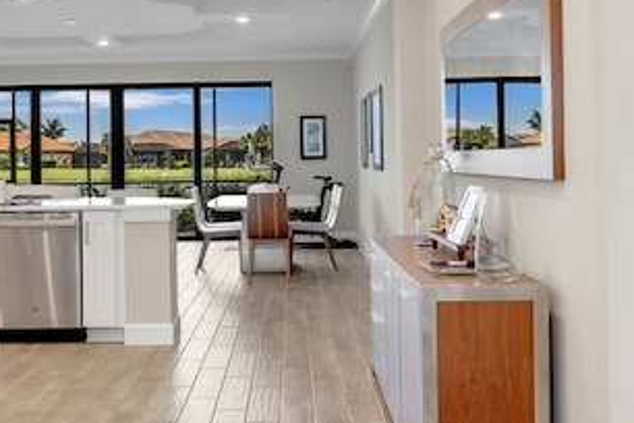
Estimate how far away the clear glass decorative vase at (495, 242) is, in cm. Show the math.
Edge pixels: (486, 193), (508, 282)
Actual span ~ 39.0 cm
Span in pixels = sqrt((508 - 486)**2 + (282 - 193)**2) = 92 px
Focal length ~ 750 px
Distance = focal length * actual span / span in pixels = 750 * 39.0 / 92 = 317.9 cm
